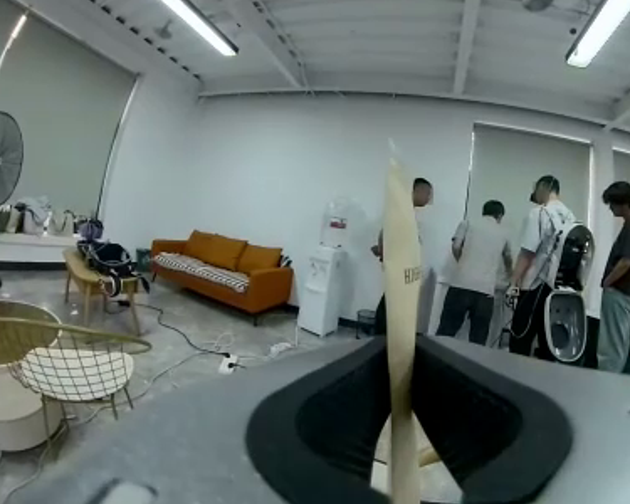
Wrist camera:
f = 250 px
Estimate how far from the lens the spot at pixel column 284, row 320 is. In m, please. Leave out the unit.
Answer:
2.9
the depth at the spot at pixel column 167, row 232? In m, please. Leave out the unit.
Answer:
4.0
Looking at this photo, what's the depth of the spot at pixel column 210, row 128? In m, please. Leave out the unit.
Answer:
3.7
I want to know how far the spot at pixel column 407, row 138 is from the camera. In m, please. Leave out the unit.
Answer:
2.6
